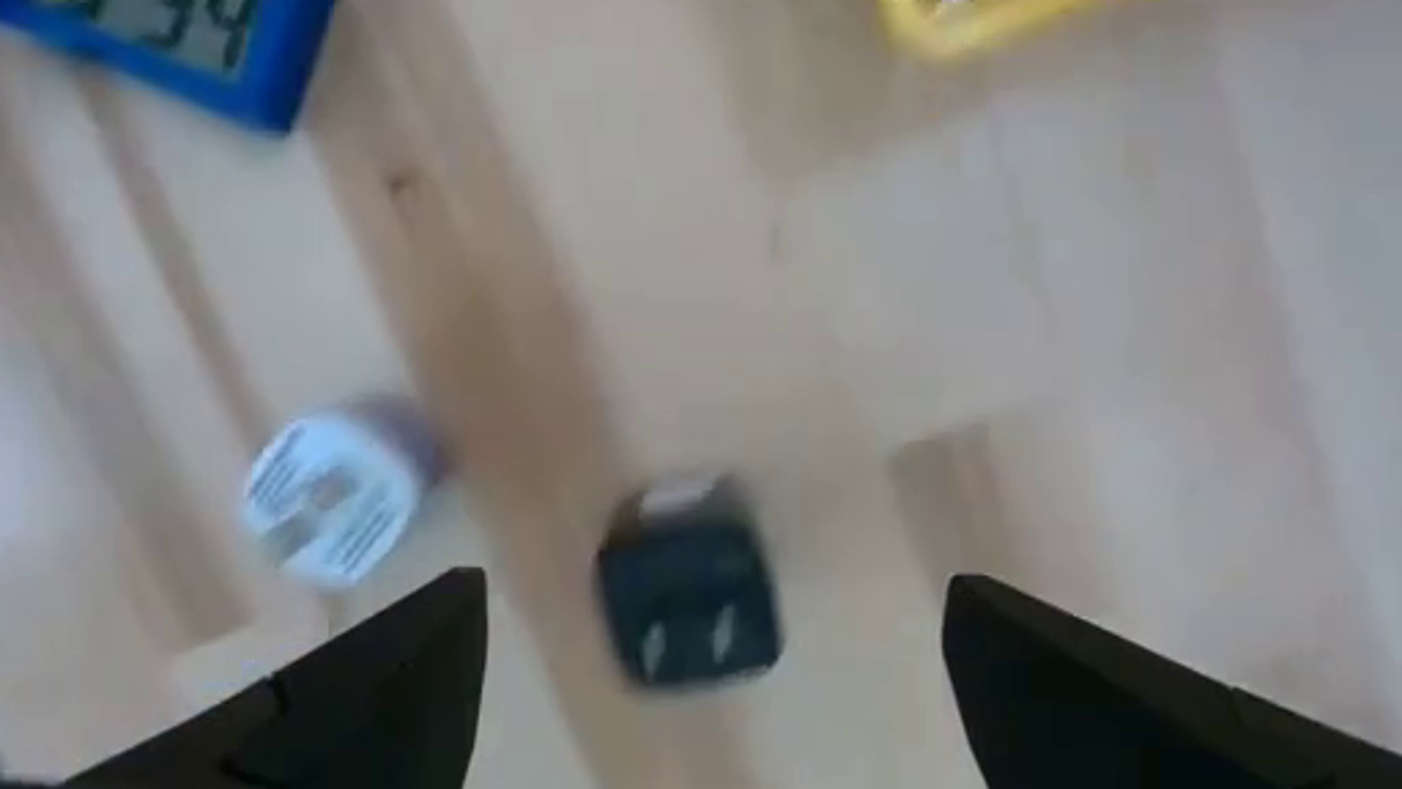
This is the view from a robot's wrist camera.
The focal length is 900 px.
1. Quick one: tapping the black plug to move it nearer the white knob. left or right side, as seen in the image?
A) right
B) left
A
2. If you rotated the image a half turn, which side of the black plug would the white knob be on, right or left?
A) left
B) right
B
